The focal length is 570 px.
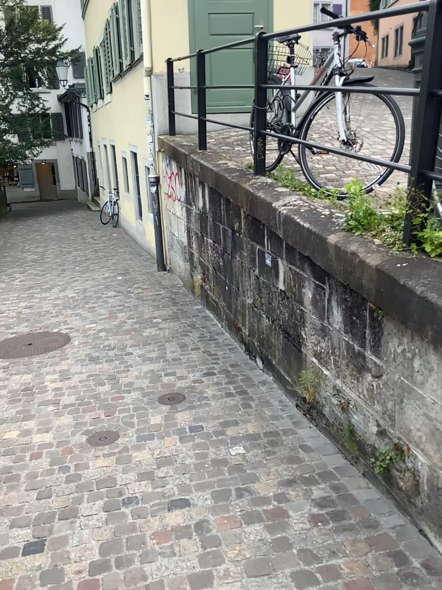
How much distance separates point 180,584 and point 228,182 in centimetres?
286

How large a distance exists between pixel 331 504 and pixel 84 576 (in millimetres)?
1089

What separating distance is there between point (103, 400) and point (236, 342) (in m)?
1.44

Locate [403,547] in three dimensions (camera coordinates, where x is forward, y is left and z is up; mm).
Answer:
(2271, -719, -991)

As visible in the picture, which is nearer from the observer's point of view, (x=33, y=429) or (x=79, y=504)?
(x=79, y=504)

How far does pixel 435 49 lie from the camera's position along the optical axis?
209 cm

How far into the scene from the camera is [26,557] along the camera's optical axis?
2336 millimetres

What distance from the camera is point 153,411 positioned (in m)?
3.63

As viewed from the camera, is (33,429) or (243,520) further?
(33,429)

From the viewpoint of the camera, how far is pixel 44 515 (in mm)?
2619

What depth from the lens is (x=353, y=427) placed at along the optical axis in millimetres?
2794

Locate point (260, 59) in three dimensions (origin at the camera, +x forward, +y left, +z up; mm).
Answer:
(3866, -270, 1625)

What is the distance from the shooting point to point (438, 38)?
6.78ft

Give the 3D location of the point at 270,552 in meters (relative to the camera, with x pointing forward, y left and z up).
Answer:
(2.29, -0.20, -1.02)

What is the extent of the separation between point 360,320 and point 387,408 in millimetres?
410

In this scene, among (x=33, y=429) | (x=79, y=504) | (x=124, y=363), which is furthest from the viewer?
(x=124, y=363)

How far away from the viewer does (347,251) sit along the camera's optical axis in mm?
2522

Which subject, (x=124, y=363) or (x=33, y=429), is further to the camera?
(x=124, y=363)

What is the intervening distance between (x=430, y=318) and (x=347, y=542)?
100 cm

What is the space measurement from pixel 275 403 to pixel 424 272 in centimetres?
175

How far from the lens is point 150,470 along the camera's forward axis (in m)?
2.94

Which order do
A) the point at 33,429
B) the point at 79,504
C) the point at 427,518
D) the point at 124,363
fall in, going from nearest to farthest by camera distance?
the point at 427,518, the point at 79,504, the point at 33,429, the point at 124,363

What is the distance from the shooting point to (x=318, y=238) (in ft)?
9.09
